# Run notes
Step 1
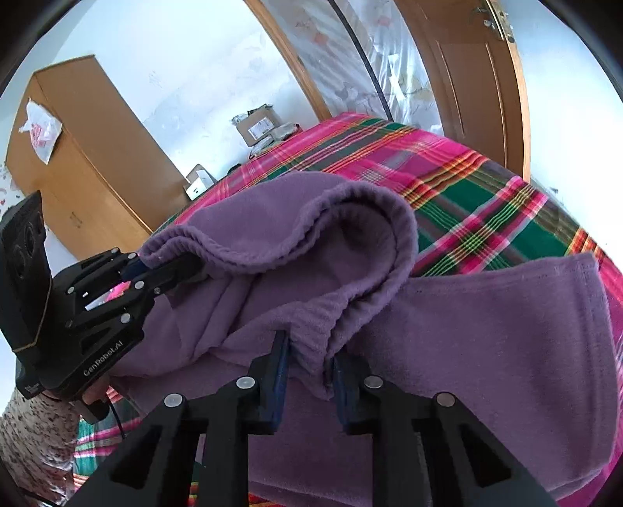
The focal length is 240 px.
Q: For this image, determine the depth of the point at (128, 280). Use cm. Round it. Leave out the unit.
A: 15
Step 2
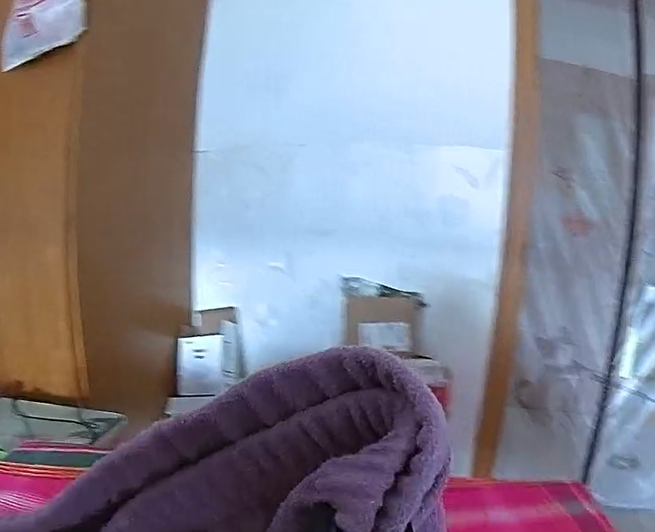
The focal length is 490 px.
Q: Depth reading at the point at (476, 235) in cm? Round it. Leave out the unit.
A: 130
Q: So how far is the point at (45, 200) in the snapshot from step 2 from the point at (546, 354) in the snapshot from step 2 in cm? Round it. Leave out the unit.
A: 157
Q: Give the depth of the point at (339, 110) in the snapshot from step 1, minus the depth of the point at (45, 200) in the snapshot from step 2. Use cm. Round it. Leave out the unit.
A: 29
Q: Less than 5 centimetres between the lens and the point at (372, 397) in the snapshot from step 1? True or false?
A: false
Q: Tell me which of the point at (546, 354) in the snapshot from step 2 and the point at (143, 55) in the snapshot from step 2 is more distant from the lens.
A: point at (546, 354) in the snapshot from step 2
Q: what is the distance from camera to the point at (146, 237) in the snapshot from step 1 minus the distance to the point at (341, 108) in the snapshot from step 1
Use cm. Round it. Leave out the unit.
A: -26
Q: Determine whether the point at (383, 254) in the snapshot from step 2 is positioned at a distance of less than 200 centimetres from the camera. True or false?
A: true
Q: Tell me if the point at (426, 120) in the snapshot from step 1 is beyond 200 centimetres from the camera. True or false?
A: false
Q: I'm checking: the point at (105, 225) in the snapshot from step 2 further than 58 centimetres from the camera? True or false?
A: true
